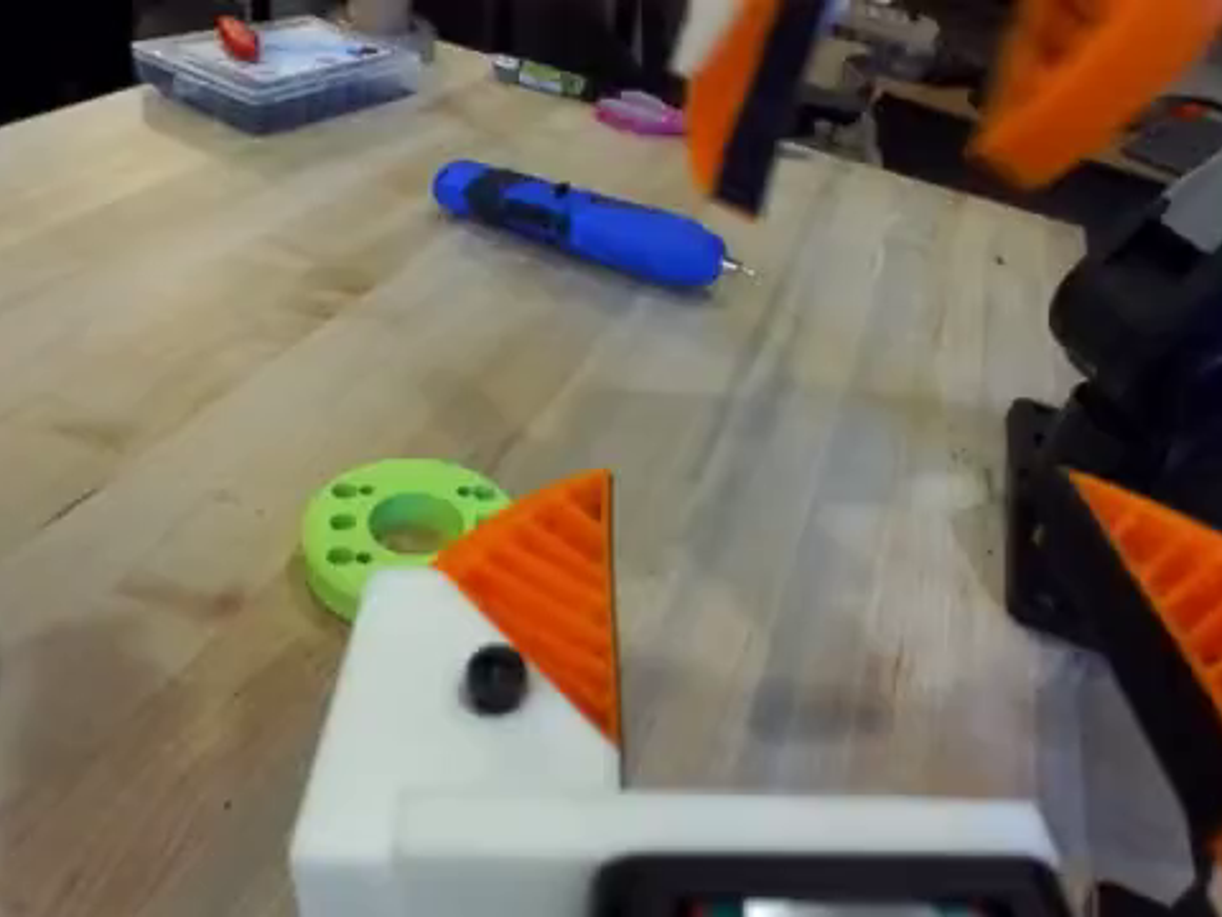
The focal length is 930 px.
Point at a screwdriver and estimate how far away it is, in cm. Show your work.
Location: (584, 222)
Edges: (437, 174), (725, 270)
Size in pixels = sqrt((725 - 437)^2 + (270 - 174)^2) = 304 px
True size ≈ 20.8 cm
Distance = focal length * true size / size in pixels = 930 * 20.8 / 304 = 63.6 cm
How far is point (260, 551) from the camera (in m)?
0.376
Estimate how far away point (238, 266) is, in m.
0.550
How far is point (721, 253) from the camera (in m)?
0.610
